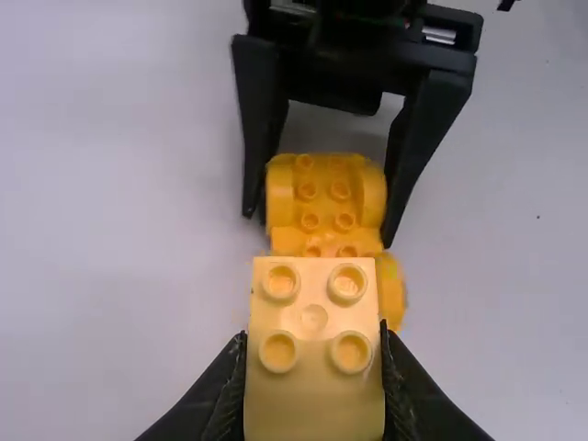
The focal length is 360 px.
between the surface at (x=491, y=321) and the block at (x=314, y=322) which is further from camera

Of the surface at (x=491, y=321) and the block at (x=314, y=322), the more remote from the camera is the surface at (x=491, y=321).

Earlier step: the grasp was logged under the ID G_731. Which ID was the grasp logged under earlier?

G_731

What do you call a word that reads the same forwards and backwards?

A palindrome

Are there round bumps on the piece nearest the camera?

Yes, its face has several round raised bumps.

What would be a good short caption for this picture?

Black grippers and studded yellow pieces

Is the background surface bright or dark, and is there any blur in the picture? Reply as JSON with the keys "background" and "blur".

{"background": "bright", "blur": true}

